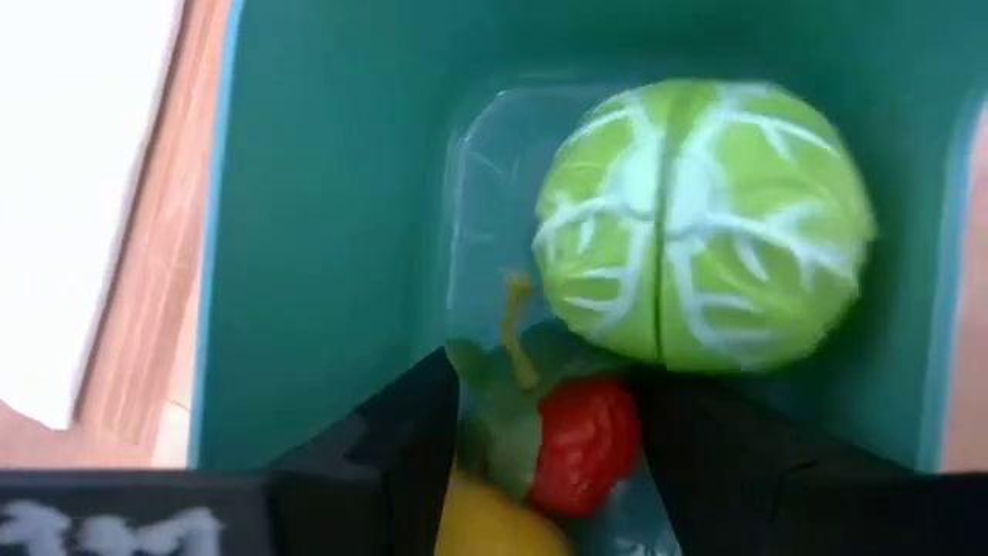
[request] How far do I shift left or right to line up with the yellow lemon at (488, 527), in cm?
[reply] 1 cm to the left.
[request] How far up or down in the gripper frame must the TCP shift to be aligned with the yellow lemon at (488, 527), in cm?
[reply] 1 cm down.
[request] Depth to the toy strawberry, please. Answer in cm.
[reply] 9 cm.
[request] Estimate depth: the yellow lemon at (488, 527). Answer in cm.
[reply] 8 cm.
